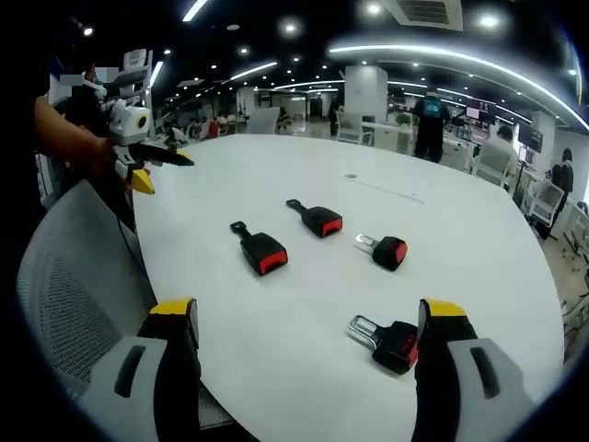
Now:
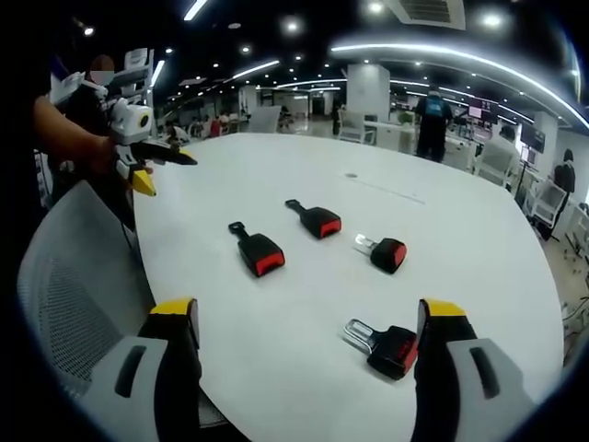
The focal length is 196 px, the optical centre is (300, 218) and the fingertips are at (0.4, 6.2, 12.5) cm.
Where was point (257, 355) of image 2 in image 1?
[261, 353]
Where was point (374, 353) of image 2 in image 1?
[379, 348]
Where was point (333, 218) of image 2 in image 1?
[335, 217]
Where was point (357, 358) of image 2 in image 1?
[362, 354]
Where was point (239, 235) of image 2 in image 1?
[241, 234]
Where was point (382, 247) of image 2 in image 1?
[383, 245]
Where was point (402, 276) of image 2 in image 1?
[404, 274]
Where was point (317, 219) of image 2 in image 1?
[319, 218]
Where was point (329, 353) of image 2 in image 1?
[334, 350]
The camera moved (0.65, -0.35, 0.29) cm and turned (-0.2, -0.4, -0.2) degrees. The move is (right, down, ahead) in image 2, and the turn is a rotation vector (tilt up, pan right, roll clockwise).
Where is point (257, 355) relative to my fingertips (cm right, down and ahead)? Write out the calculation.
Same point in image 1: (261, 353)
Lens distortion: too large to triangulate
Depth ~ 16.7 cm
Right of the camera ~ -4.6 cm
Down from the camera ~ 14.6 cm
From the fingertips = (right, down, depth) - fingertips = (-4.6, 14.6, 16.7) - (0.4, 6.2, 12.5) = (-5.0, 8.4, 4.2) cm
Would closing now pinch that exact spot? no
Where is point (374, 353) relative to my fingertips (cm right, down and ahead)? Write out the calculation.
Same point in image 1: (379, 348)
Lens distortion: too large to triangulate
Depth ~ 14.7 cm
Right of the camera ~ 7.2 cm
Down from the camera ~ 13.1 cm
From the fingertips = (right, down, depth) - fingertips = (7.2, 13.1, 14.7) - (0.4, 6.2, 12.5) = (6.8, 6.9, 2.2) cm
Would closing now pinch that exact spot? no
